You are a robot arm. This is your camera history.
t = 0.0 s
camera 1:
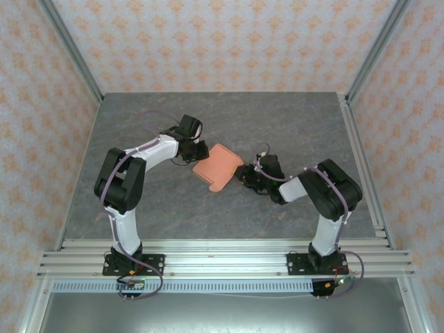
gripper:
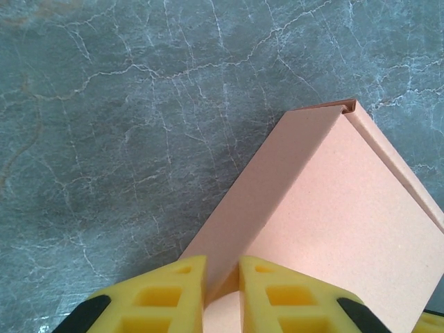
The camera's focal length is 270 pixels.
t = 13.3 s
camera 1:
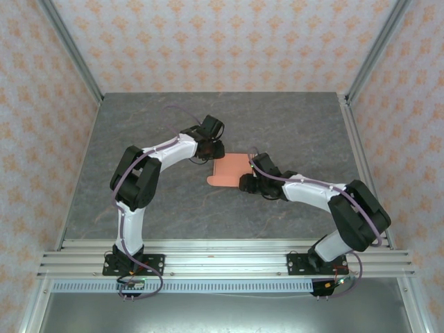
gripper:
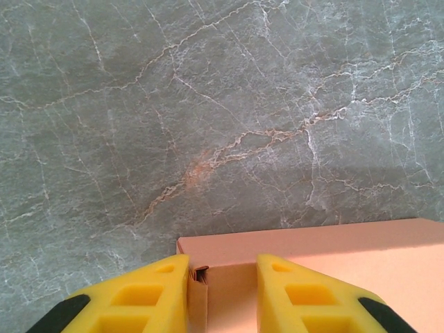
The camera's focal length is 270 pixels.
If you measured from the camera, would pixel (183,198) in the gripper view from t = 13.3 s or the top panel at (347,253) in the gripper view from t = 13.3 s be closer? The top panel at (347,253) in the gripper view from t = 13.3 s
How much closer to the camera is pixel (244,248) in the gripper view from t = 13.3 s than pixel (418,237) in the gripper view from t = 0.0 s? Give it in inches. 0.8 inches
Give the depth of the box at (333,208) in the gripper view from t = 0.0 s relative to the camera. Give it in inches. Roughly 4.1 inches
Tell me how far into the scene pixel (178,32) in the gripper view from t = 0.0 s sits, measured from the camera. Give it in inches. Roughly 4.5 inches
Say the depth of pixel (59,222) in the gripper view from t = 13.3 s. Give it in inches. Roughly 4.4 inches
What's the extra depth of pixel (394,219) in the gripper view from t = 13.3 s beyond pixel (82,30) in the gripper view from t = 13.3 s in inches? Roughly 2.0 inches
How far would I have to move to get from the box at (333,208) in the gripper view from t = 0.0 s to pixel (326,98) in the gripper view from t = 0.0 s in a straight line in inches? Roughly 2.8 inches
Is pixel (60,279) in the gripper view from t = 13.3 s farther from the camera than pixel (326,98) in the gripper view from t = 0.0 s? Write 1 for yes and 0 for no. 0
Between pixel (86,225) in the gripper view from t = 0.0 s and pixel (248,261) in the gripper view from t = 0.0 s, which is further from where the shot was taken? Pixel (86,225) in the gripper view from t = 0.0 s
